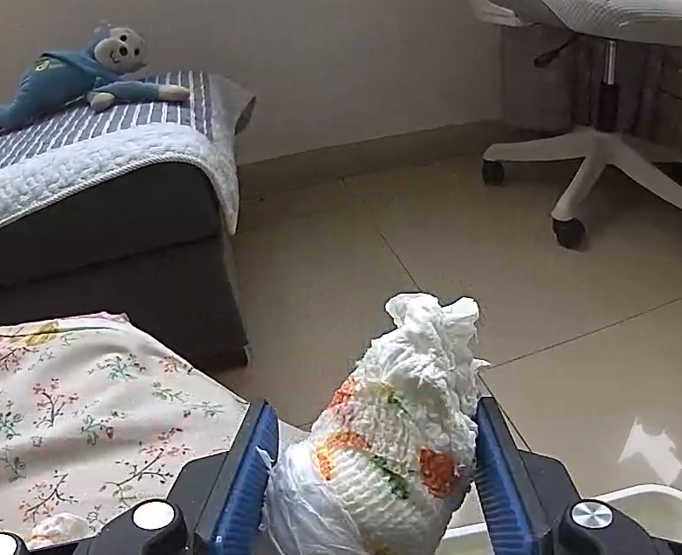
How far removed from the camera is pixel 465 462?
0.317ft

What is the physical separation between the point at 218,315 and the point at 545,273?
577mm

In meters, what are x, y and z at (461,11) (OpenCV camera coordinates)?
(0.291, -0.661, 1.203)

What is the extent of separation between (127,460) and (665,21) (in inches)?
37.40

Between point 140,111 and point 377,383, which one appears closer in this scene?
point 377,383

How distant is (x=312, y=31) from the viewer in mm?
1151

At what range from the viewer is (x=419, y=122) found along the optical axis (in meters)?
1.343

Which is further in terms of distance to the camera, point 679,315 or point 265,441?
point 679,315

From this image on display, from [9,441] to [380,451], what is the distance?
1.389 feet

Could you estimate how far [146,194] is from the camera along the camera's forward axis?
61.5 cm

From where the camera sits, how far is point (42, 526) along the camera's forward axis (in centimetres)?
29.3

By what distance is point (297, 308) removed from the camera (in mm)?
941

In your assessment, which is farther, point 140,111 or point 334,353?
point 334,353

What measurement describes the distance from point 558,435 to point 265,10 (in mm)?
1032

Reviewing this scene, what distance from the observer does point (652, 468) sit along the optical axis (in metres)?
0.573

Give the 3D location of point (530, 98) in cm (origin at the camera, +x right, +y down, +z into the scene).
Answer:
(48.3, -46.4, 127.8)

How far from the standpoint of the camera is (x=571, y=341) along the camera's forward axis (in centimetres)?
78.4

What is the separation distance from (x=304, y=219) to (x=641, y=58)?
0.970 metres

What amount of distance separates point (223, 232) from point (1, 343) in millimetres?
316

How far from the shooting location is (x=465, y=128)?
136.6 cm

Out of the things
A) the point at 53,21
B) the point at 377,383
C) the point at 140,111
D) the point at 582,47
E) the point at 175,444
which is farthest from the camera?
the point at 582,47

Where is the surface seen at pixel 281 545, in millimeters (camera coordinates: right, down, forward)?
(-12, 51, 94)

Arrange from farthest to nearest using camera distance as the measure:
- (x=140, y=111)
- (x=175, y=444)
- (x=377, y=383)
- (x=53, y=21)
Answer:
(x=53, y=21)
(x=140, y=111)
(x=175, y=444)
(x=377, y=383)
